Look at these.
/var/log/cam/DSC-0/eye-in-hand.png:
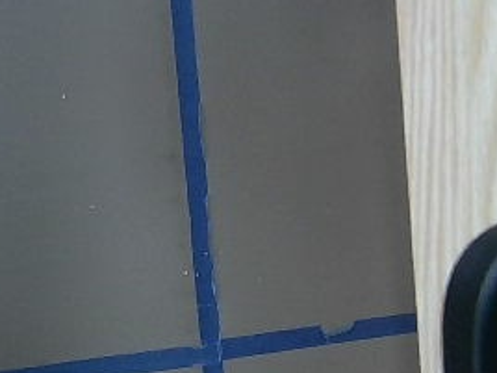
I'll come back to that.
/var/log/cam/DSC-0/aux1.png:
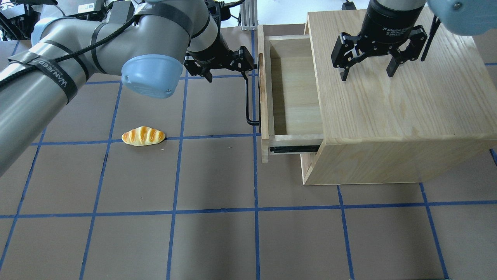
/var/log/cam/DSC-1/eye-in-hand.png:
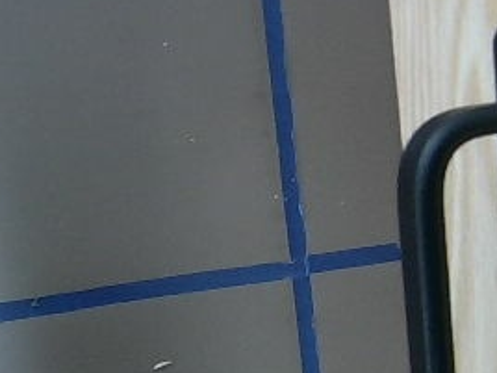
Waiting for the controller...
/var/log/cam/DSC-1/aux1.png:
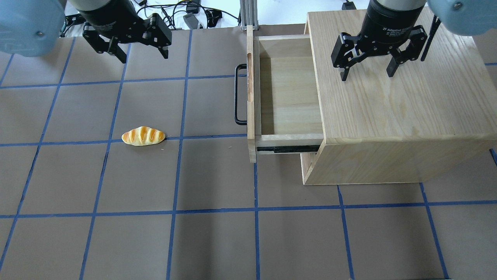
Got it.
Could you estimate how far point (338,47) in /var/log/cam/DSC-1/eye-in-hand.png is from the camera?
463 mm
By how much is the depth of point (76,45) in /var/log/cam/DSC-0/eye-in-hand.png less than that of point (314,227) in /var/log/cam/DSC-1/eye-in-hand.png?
87 mm
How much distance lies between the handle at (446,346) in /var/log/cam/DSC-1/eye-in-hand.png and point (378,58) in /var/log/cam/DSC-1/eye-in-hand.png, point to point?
290 mm
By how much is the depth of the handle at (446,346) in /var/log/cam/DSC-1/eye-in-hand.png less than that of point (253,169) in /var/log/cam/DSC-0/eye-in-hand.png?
207 mm
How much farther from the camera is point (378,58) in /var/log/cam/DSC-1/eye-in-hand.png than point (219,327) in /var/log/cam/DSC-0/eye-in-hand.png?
66 mm
